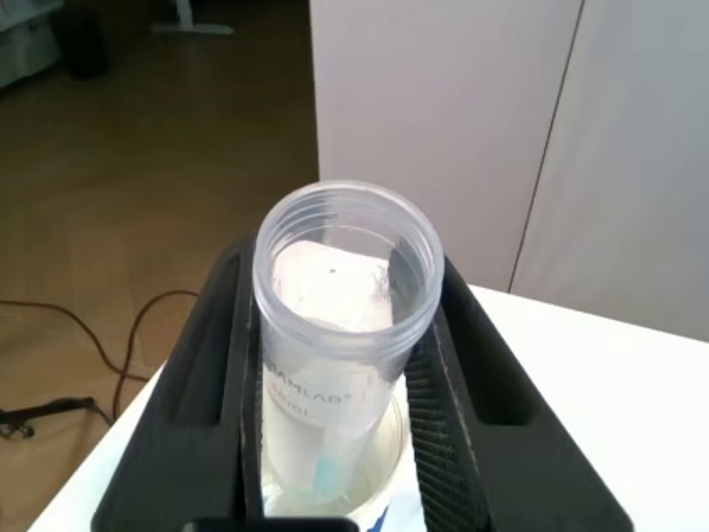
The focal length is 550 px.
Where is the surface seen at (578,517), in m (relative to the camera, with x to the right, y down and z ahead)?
(0.027, 0.030, 0.069)

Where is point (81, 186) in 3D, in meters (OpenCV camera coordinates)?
(-0.950, -0.280, 1.786)

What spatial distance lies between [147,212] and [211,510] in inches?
68.49

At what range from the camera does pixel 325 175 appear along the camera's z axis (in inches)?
39.62

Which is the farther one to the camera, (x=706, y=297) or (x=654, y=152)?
(x=706, y=297)

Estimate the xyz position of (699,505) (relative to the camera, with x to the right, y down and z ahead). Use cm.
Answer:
(13.0, 9.2, 22.6)

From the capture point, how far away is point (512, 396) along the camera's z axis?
8.7 cm

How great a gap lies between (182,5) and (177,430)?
11.218 ft

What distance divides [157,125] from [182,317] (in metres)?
1.075

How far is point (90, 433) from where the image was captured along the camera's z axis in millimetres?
1081

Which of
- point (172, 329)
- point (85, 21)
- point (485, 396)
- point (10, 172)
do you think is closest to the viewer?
point (485, 396)

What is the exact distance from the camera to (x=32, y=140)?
6.704 ft

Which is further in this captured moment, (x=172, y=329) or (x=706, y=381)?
(x=172, y=329)

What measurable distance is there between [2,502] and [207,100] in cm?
172.6

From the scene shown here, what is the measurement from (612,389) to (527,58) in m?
0.742

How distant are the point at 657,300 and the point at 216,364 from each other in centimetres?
116.9

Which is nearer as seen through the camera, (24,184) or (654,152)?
(654,152)

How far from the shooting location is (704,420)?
0.253m

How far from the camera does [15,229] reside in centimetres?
161.6

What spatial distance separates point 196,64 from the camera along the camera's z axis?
2.520 m

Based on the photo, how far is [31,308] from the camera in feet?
4.474

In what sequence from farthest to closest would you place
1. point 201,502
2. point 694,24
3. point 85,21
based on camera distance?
point 85,21
point 694,24
point 201,502

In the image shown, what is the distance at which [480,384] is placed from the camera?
9.0 centimetres
